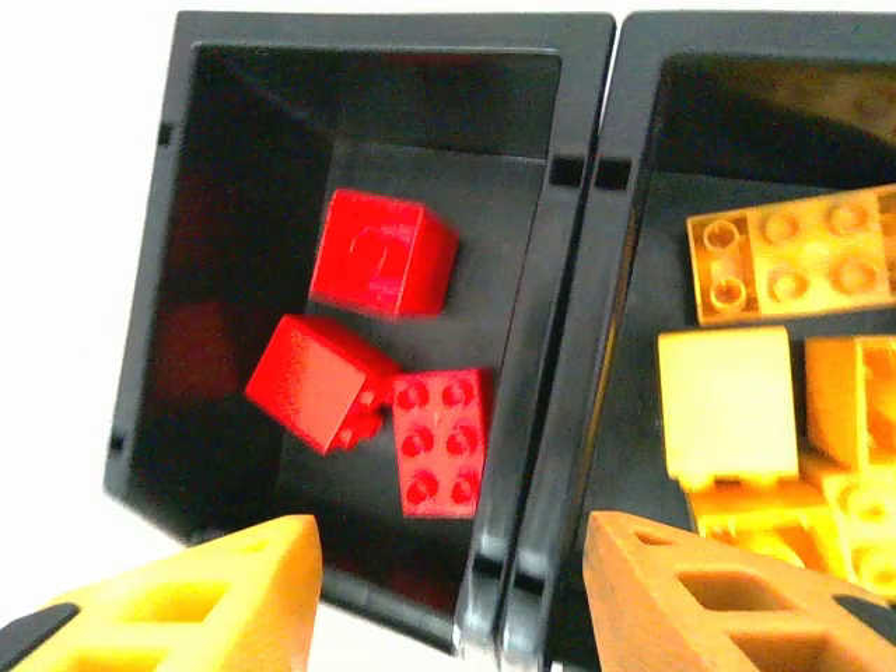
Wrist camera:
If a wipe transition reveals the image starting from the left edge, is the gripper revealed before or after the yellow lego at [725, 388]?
before
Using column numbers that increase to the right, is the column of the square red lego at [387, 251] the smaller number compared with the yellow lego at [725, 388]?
yes
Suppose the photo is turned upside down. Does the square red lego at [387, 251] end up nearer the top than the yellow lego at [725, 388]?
no
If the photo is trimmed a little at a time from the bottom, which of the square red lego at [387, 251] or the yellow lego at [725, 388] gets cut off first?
the yellow lego
